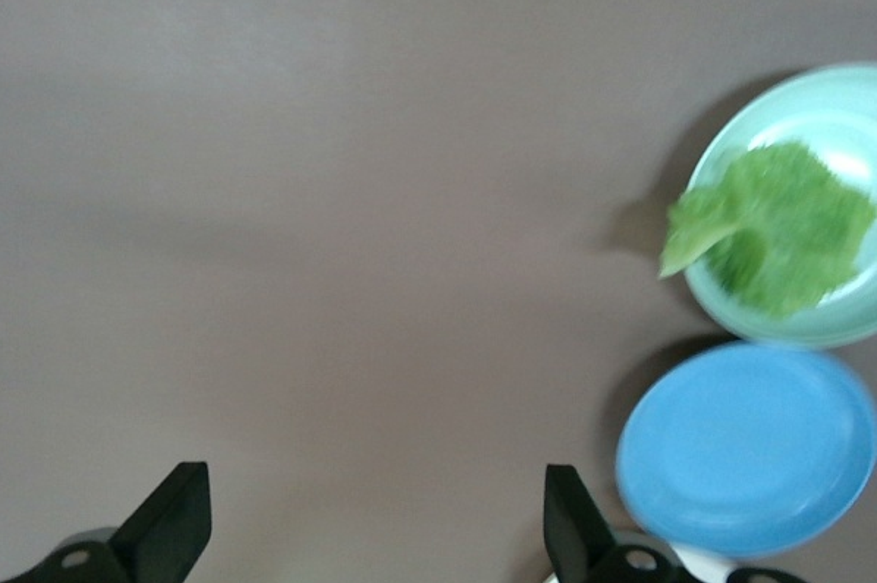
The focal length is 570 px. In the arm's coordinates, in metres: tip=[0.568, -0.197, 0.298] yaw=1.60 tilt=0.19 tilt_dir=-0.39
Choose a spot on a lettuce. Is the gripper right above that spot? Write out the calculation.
Lettuce: pixel (773, 224)
Where the gripper would land: (428, 263)
Offset right in the picture ≈ 0.247 m
Offset up in the picture ≈ 0.034 m
Picture right, in the arm's axes = (cos(yaw), sin(yaw)) = (cos(1.60), sin(1.60)) = (-0.029, 1.000)
Picture up, in the arm's axes = (-sin(yaw), cos(yaw)) = (-1.000, -0.029)
Move = offset right × picture right + offset up × picture up = 0.247 × (-0.029, 1.000) + 0.034 × (-1.000, -0.029) = (-0.041, 0.246) m
New position = tip + move = (0.568, -0.197) + (-0.041, 0.246) = (0.527, 0.049) m
Length of the move = √((-0.041)² + 0.246²) = 0.249 m
Lined up (within 0.02 m)? 0.249 ≥ 0.02, so no
